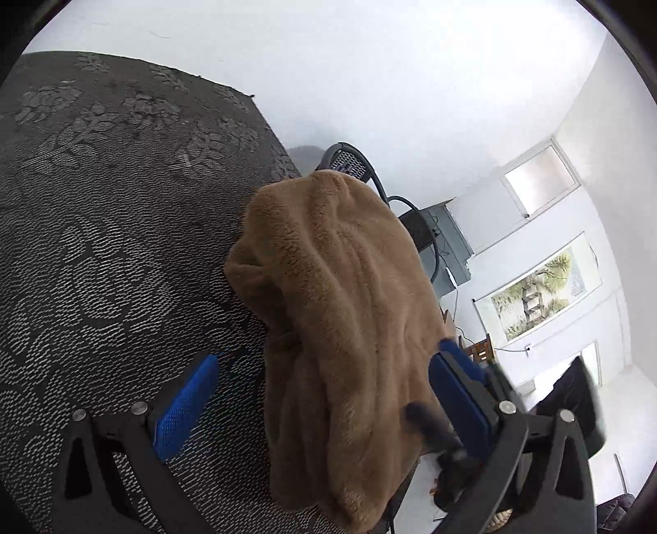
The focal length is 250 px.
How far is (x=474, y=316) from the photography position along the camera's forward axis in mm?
2613

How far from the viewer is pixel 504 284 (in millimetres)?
2404

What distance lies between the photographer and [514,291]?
2366 mm

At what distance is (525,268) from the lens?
2.250m

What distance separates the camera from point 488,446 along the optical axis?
0.158ft

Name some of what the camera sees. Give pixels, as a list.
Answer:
- dark floral-patterned cloth (107,230)

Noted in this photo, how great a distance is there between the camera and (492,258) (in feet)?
8.008

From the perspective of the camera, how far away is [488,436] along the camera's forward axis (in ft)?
0.172
